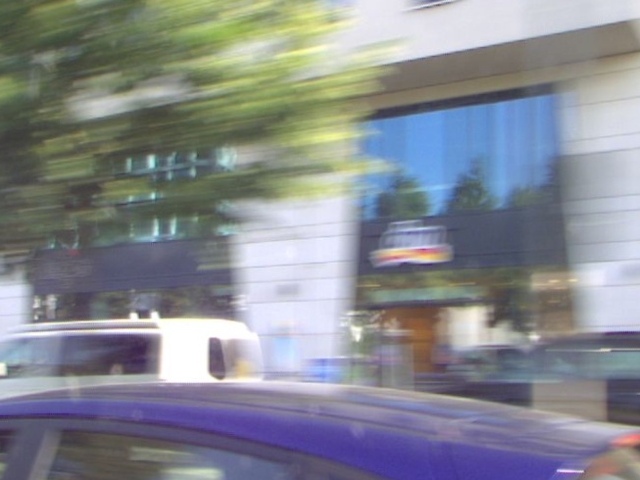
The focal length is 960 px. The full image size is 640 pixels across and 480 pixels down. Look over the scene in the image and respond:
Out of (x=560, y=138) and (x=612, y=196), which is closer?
(x=560, y=138)

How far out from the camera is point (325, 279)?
77.5ft

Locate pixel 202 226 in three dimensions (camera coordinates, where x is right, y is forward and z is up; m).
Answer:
(-1.30, 10.50, 0.14)

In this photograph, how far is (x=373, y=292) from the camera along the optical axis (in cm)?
2377

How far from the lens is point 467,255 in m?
22.3

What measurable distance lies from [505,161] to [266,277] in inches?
249

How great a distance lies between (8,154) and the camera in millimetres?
11019

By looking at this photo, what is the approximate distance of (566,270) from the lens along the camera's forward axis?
886 centimetres

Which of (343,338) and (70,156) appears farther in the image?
(343,338)

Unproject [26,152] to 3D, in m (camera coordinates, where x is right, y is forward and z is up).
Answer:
(-3.09, 10.02, 0.89)

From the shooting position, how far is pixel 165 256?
25976mm

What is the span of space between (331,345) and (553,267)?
14.6m

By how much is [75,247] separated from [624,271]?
13499 mm

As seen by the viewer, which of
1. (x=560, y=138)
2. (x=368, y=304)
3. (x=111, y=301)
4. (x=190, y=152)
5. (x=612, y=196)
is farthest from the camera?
(x=111, y=301)

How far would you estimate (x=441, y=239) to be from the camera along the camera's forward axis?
74.2 feet

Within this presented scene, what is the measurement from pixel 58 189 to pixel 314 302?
12820 mm

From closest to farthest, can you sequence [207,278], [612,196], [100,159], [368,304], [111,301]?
[100,159], [612,196], [368,304], [207,278], [111,301]

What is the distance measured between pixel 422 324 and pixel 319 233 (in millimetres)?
5749

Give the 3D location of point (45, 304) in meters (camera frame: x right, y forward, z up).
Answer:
(-9.22, 31.42, -2.01)

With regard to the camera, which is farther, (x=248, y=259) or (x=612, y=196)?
(x=248, y=259)

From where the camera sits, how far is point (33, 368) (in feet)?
42.0

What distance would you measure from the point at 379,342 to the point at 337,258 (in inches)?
86.5

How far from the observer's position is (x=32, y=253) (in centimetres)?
1047
